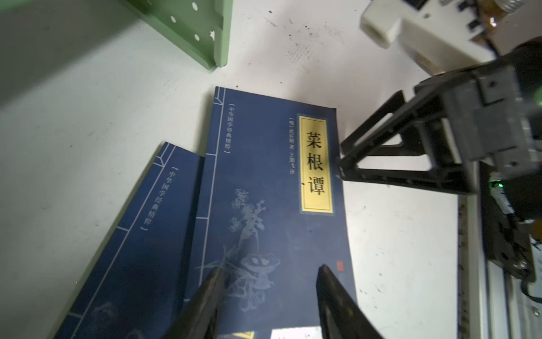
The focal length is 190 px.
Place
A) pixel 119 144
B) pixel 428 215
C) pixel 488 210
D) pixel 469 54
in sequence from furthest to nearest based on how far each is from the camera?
pixel 488 210 > pixel 428 215 > pixel 119 144 > pixel 469 54

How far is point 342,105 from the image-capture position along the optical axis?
25.2cm

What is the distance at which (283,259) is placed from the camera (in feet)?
0.49

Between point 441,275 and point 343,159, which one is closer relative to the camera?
point 343,159

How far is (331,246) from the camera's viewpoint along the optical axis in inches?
6.47

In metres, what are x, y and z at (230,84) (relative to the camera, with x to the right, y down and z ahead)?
(-0.044, -0.085, 0.213)

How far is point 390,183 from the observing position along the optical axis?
142mm

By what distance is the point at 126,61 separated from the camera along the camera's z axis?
0.18m

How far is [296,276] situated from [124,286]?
0.12 meters

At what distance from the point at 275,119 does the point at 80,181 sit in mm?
166

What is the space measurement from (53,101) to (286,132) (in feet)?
0.65

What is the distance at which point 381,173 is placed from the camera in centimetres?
14.5

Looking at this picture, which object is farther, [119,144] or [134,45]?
[134,45]

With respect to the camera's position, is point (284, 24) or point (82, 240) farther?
point (284, 24)

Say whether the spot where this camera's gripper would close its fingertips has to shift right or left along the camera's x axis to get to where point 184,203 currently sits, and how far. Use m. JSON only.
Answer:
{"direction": "left", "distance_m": 0.067}

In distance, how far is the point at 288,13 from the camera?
281 mm

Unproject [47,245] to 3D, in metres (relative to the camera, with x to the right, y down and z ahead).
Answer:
(-0.149, 0.050, 0.127)

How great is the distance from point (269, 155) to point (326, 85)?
14.2 centimetres

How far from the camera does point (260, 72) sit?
0.23 meters

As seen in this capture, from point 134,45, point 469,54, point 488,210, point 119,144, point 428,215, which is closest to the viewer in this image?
point 469,54

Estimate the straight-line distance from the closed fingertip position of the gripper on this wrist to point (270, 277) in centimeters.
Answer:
5.6

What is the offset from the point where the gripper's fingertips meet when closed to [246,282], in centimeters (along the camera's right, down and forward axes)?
(-1.7, 2.9, 4.2)

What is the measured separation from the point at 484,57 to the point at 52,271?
30.0 centimetres

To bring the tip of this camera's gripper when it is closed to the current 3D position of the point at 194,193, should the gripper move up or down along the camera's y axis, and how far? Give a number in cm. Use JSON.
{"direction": "up", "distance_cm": 3.0}

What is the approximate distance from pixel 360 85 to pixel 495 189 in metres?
0.23

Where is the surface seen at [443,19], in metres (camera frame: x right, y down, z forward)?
(0.112, -0.089, 0.123)

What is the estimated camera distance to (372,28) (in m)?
0.14
